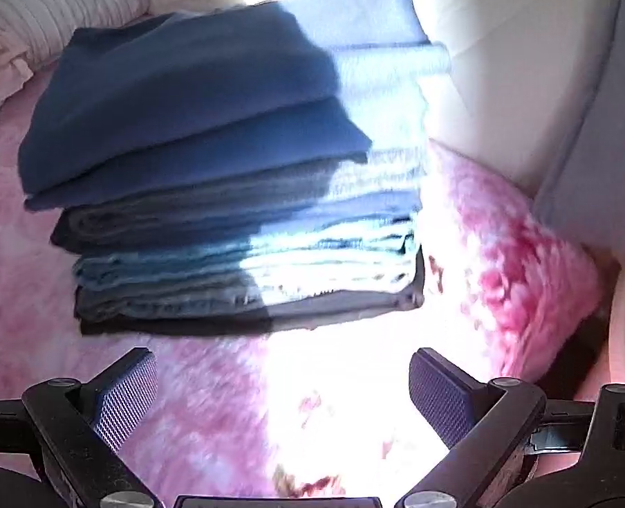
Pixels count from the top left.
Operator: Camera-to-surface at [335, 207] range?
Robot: approximately 40.9 centimetres
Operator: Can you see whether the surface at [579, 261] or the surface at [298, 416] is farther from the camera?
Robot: the surface at [579, 261]
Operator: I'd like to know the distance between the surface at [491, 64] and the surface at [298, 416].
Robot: approximately 39.6 centimetres
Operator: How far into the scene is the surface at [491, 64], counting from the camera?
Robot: approximately 49.5 centimetres
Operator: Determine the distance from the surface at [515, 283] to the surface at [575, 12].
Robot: approximately 27.1 centimetres
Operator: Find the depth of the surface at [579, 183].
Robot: approximately 45.0 centimetres
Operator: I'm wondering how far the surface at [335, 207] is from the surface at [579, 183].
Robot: approximately 24.5 centimetres
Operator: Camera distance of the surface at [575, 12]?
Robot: approximately 41.4 centimetres
